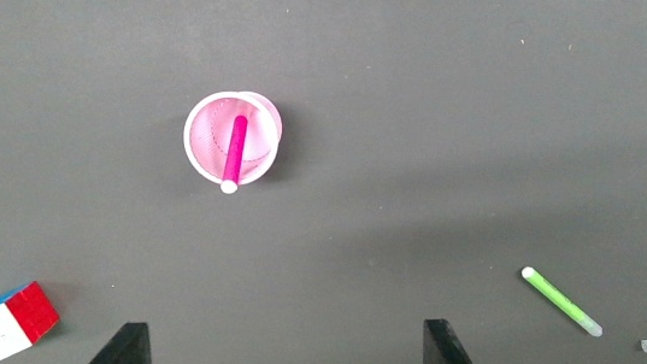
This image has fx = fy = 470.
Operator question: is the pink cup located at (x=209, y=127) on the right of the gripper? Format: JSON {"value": false}
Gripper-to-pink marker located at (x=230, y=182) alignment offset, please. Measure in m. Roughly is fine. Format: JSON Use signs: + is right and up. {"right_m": -0.07, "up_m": 0.03}
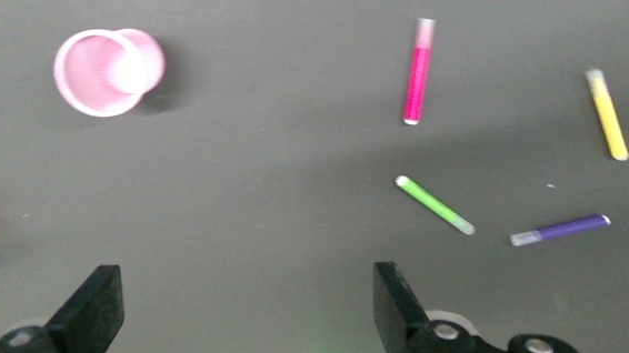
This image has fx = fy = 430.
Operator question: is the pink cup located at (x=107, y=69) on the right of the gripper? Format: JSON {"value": false}
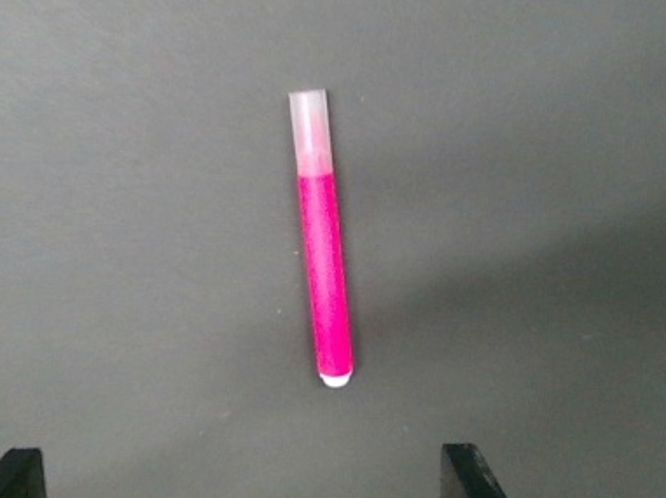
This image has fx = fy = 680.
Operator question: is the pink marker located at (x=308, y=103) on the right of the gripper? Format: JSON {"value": true}
